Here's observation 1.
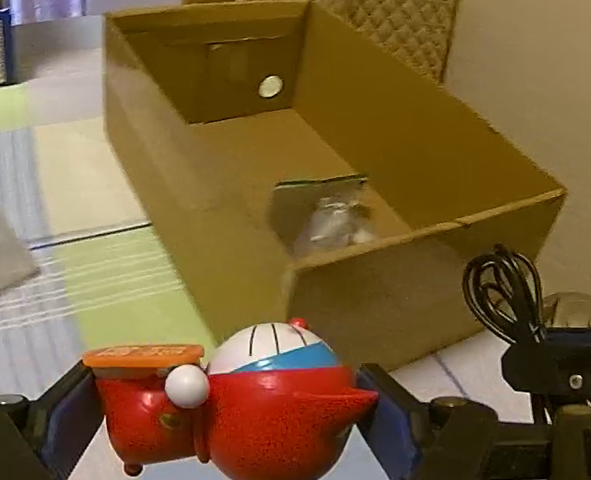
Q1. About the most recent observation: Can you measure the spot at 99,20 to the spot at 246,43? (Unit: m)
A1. 0.326

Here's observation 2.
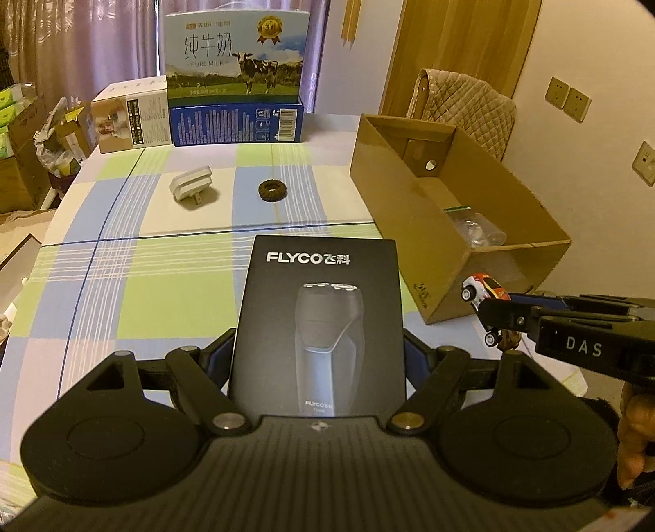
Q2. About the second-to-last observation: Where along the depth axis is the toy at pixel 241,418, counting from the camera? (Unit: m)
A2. 0.129

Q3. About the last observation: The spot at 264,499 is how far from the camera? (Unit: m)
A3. 0.039

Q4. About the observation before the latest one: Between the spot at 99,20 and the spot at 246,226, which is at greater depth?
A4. spot at 99,20

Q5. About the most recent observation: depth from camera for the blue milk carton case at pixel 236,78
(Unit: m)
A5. 0.504

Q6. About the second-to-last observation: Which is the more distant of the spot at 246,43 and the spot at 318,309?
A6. spot at 246,43

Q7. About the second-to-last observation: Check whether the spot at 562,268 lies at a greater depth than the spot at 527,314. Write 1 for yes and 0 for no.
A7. 1

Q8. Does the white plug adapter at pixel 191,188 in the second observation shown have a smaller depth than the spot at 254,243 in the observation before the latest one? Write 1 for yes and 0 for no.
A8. 0

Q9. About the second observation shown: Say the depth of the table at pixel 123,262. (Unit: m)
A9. 0.364

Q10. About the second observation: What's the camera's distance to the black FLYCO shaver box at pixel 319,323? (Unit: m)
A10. 0.135

